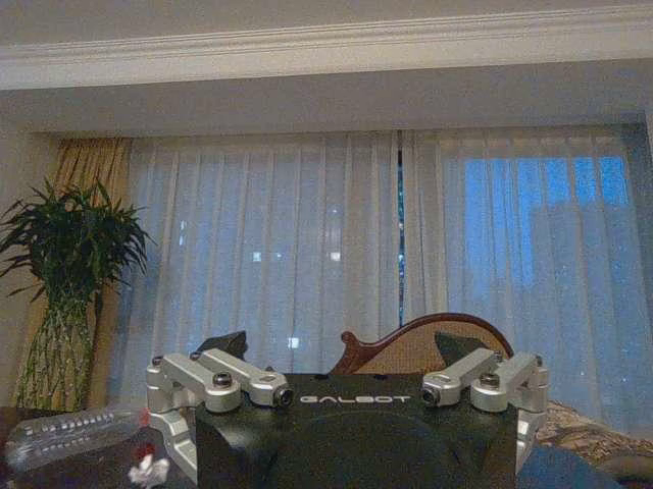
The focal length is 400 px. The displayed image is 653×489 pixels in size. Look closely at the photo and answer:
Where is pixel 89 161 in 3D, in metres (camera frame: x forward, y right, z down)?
(3.005, -1.764, -0.647)

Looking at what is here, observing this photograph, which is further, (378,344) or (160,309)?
(160,309)

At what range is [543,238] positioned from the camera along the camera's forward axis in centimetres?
263.4

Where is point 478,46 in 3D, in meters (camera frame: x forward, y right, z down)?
(1.934, 0.762, -0.980)

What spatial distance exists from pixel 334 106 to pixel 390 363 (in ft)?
4.94

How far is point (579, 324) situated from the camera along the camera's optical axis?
2473 mm

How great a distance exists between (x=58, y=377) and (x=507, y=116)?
3.00 metres

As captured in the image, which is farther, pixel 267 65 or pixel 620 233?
pixel 620 233

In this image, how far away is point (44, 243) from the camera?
2.06 meters

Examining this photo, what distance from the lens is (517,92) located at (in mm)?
2140

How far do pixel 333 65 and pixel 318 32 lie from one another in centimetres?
19.8

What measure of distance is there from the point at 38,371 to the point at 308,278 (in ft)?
5.34

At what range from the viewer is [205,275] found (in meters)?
2.88

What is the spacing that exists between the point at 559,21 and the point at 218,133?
2.13 m

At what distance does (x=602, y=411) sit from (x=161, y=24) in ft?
10.89

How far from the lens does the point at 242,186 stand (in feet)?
9.73

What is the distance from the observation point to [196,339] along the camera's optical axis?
8.920 ft

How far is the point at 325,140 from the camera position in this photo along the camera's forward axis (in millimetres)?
2943

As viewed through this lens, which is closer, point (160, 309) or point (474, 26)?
point (474, 26)

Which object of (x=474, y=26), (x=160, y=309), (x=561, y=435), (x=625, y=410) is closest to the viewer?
(x=561, y=435)

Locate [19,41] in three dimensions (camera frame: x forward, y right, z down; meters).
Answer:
(2.272, -1.731, -1.180)

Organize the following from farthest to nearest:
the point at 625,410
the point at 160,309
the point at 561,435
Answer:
the point at 160,309 > the point at 625,410 > the point at 561,435

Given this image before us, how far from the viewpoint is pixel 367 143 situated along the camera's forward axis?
2896 millimetres
